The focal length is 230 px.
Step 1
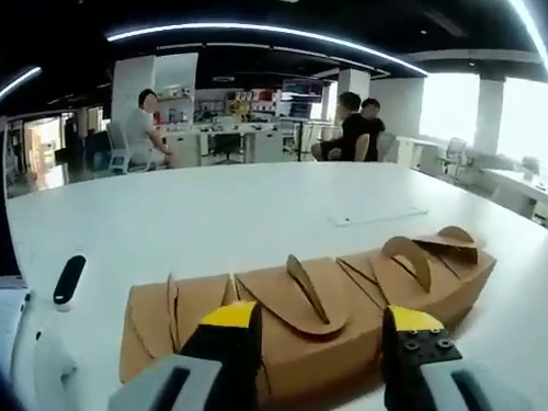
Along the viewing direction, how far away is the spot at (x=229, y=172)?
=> About 83.7 cm.
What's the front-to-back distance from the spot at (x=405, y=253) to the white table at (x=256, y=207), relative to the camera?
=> About 35.9 cm.
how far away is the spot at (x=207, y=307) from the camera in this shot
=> About 14.6 cm.
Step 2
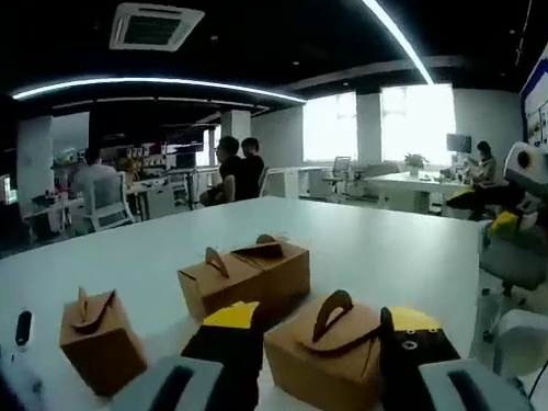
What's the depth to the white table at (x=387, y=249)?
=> About 51.9 cm.
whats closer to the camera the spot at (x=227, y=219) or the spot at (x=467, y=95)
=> The spot at (x=227, y=219).
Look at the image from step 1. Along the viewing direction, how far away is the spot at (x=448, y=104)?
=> About 345.8 cm.
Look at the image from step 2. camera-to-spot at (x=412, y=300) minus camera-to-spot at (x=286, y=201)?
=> About -90.9 cm.
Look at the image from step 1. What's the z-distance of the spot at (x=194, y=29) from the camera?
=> About 307.8 cm.
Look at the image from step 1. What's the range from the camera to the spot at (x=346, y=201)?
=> About 58.9 cm.
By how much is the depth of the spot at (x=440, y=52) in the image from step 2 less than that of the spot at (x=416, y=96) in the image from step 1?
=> 190.1 cm.
